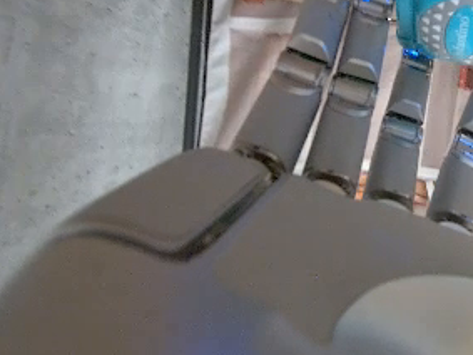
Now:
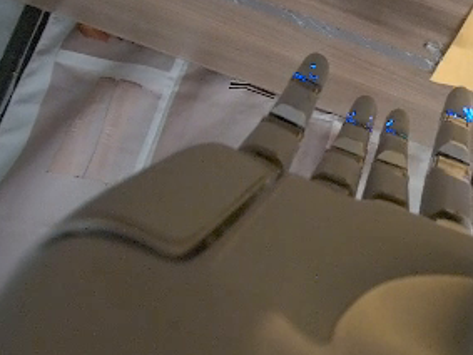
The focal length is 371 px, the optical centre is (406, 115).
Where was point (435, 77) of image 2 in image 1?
out of view
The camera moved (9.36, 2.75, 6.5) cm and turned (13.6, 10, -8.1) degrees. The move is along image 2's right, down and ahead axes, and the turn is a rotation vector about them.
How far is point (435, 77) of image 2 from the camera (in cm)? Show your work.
Same point in image 1: out of view, so can't triangulate
Depth ~ 28.6 cm
